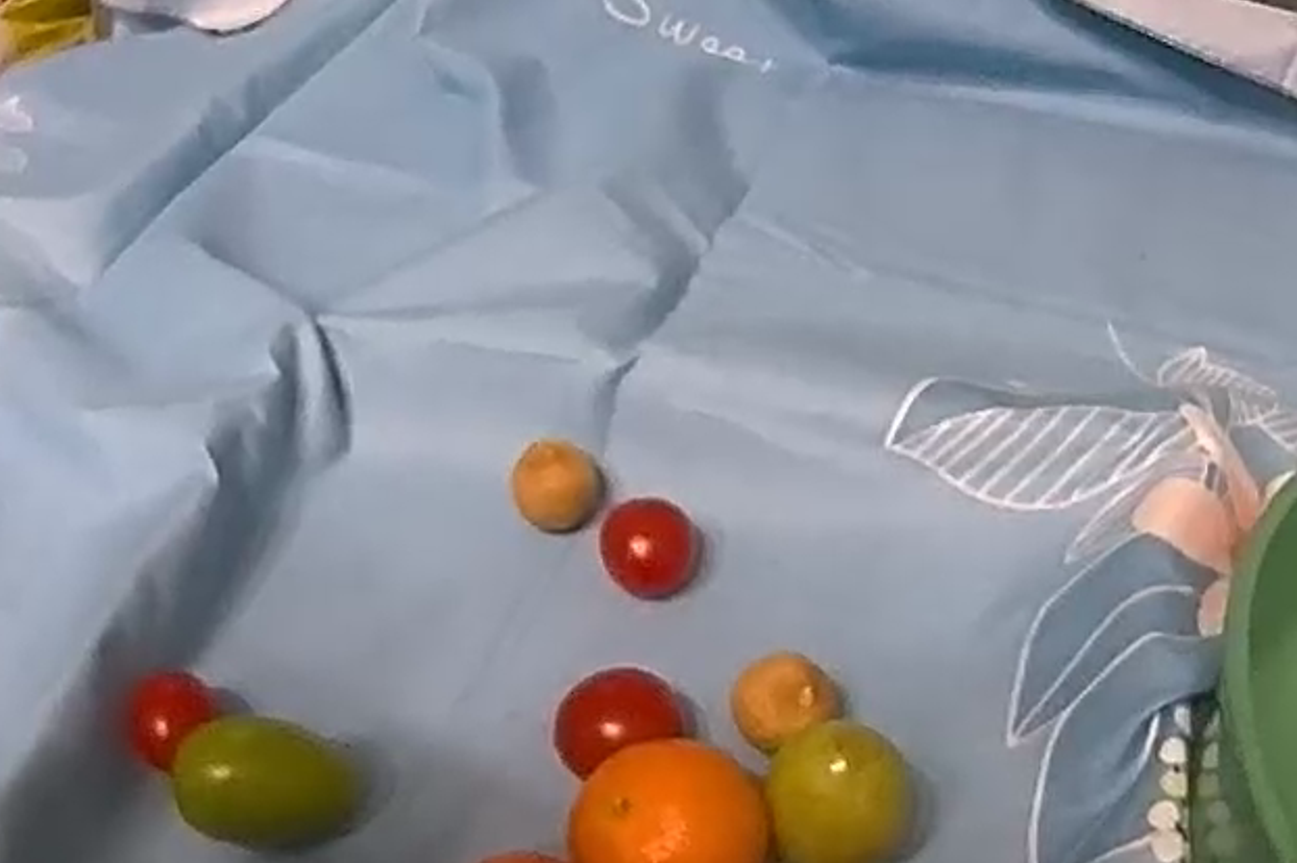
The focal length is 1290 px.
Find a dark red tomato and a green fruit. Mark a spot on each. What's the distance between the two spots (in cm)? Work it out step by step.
Dark red tomato: pixel (620, 705), depth ~ 31.8 cm
Green fruit: pixel (249, 780), depth ~ 29.9 cm
Offset across the image ~ 9.2 cm
Depth offset = 31.8 - 29.9 = 1.9 cm
Total distance = sqrt(offset across the image**2 + depth offset**2) = sqrt(9.2**2 + 1.9**2) = 9.4 cm
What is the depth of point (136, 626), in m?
0.334
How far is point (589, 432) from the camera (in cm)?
39.9
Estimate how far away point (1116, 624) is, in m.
0.325
